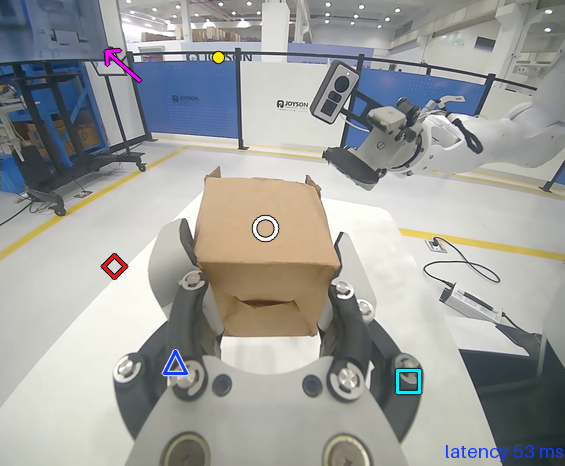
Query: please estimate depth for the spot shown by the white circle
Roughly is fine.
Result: 0.1 m
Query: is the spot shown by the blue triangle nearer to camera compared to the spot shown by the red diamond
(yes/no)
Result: yes
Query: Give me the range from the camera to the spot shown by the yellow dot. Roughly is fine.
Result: 2.7 m
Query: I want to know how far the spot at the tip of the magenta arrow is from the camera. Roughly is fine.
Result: 1.8 m
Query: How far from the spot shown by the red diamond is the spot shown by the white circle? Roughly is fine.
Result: 1.4 m
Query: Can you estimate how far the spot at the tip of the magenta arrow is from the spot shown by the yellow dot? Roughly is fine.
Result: 1.4 m
